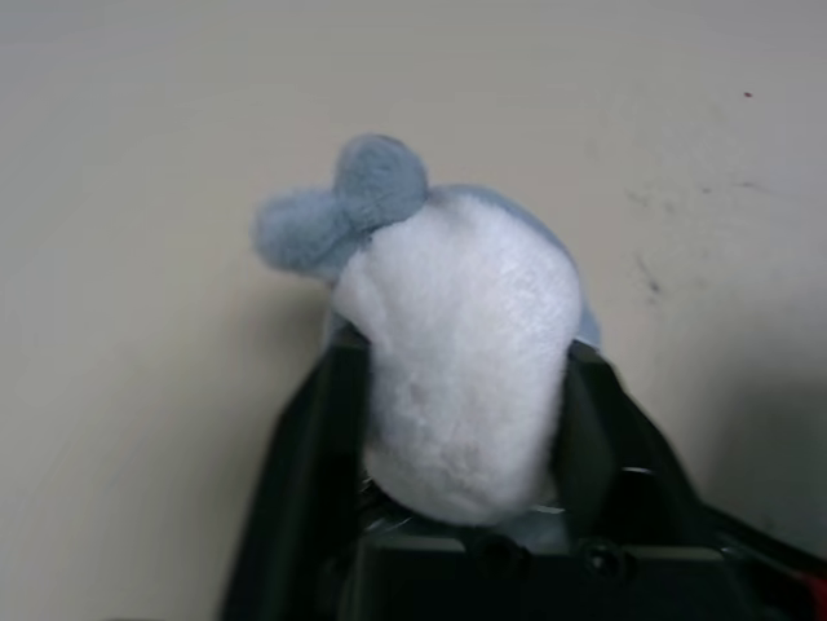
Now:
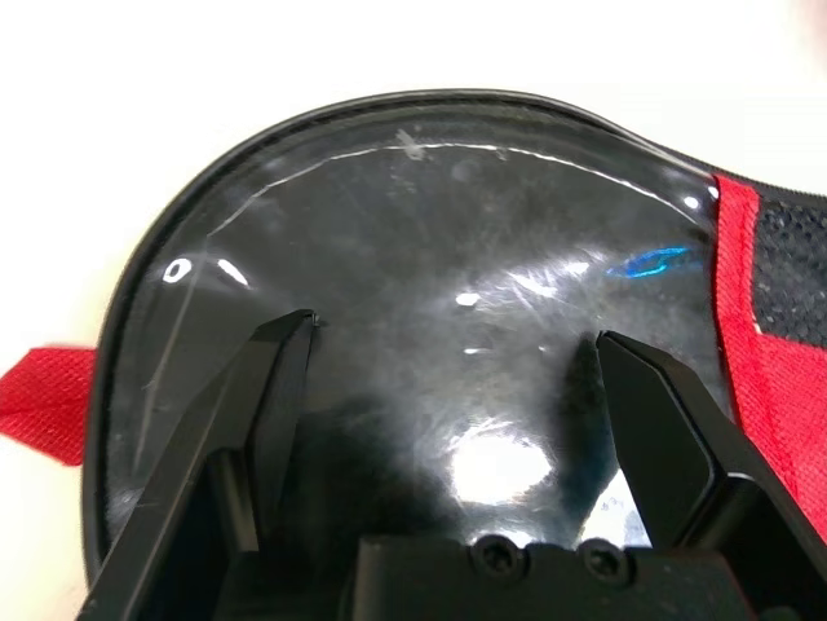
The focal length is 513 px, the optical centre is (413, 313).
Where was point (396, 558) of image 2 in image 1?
on the gripper
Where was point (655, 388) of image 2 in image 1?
on the gripper
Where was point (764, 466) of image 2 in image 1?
on the gripper
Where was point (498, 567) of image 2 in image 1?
on the gripper
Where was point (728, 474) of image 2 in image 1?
on the gripper
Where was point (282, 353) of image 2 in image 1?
on the gripper
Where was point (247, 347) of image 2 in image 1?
on the gripper
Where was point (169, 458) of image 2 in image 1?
on the gripper
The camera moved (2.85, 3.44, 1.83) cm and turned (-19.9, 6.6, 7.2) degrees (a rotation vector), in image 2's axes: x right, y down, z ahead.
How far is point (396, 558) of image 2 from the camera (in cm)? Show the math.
In image 1: it moves with the camera, so can't triangulate
Depth: about 6.0 cm
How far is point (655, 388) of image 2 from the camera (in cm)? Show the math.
In image 1: it moves with the camera, so can't triangulate
Depth: about 10.0 cm
